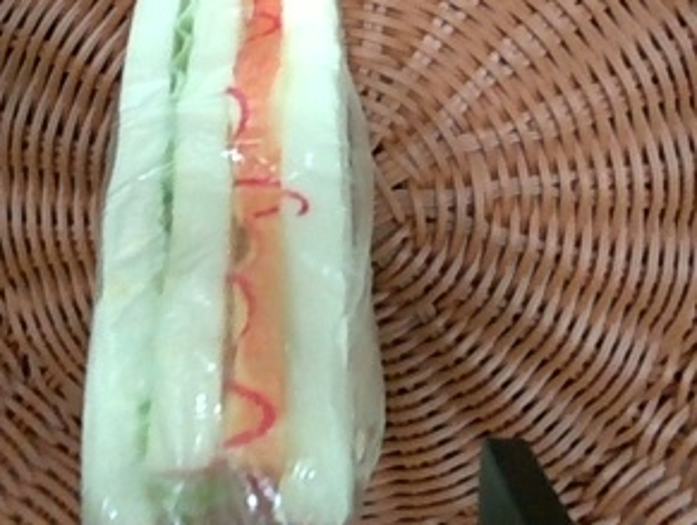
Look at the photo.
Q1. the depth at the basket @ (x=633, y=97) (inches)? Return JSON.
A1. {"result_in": 9.9}

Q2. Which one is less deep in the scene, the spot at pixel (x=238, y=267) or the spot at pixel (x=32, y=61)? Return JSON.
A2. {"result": "spot at pixel (x=238, y=267)"}

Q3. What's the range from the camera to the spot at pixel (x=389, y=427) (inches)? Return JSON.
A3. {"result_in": 11.2}

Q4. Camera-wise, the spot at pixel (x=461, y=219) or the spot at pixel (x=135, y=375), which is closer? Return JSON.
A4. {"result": "spot at pixel (x=135, y=375)"}

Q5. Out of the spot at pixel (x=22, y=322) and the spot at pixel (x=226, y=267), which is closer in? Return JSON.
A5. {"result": "spot at pixel (x=226, y=267)"}

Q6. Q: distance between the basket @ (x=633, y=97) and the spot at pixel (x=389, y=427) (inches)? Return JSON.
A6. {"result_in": 4.6}

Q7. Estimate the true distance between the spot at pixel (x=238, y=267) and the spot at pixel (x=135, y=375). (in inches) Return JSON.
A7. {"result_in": 1.1}

